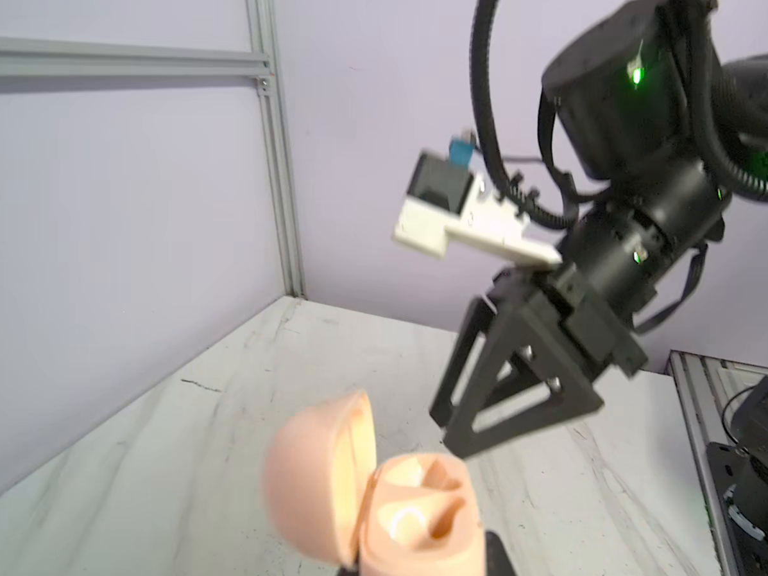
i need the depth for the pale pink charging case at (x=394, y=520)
I'd estimate 7.0 cm.
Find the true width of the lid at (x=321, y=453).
I'd put it at 1.8 cm.
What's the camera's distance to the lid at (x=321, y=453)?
That's 7.1 cm.
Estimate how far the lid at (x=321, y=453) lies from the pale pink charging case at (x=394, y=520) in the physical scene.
About 1.6 cm, straight-line.
